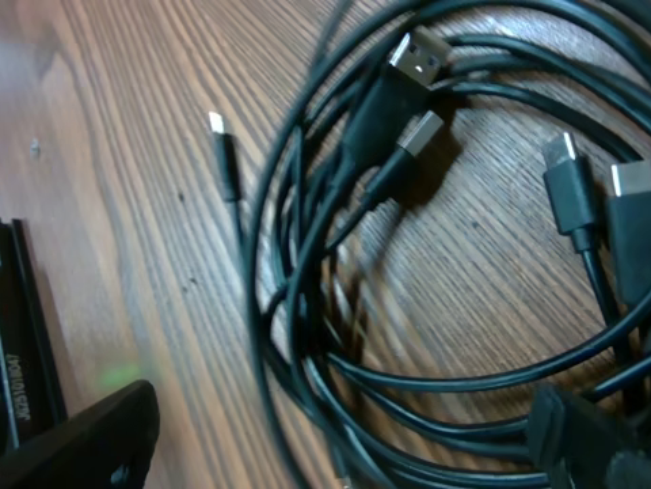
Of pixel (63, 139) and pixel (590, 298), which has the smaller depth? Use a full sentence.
Of pixel (63, 139) and pixel (590, 298), the camera is closer to pixel (590, 298).
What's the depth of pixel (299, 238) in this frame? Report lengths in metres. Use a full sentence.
From the viewpoint of this photo, pixel (299, 238) is 0.146 m away.
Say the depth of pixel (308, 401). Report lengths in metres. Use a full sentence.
The distance from the camera to pixel (308, 401) is 0.138 m.
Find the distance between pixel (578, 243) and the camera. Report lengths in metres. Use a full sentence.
The distance from the camera to pixel (578, 243) comes out to 0.096 m.
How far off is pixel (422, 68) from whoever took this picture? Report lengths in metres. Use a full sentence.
Relative to the camera, pixel (422, 68) sits at a depth of 0.118 m.
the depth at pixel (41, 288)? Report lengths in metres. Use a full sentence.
From the lens, pixel (41, 288) is about 0.319 m away.
